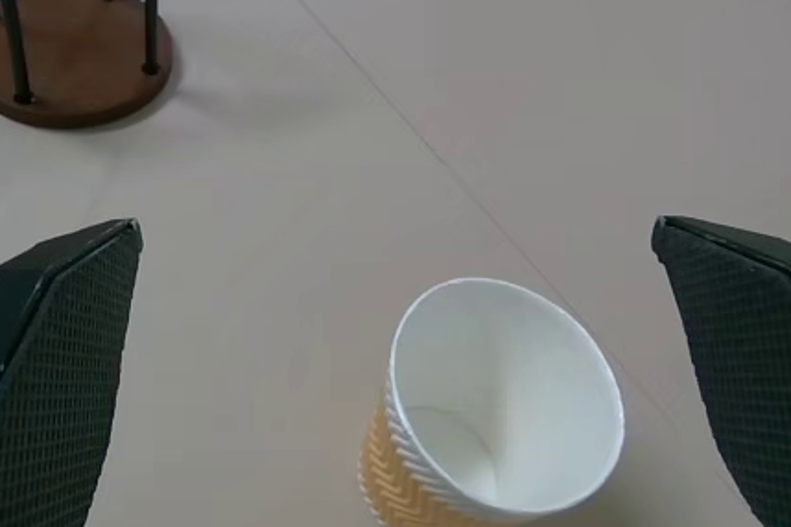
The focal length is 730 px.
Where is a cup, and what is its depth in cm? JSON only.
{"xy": [496, 432], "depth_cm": 27.2}
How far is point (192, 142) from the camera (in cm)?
35.8
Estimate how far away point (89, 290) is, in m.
0.083
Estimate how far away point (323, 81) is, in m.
0.404
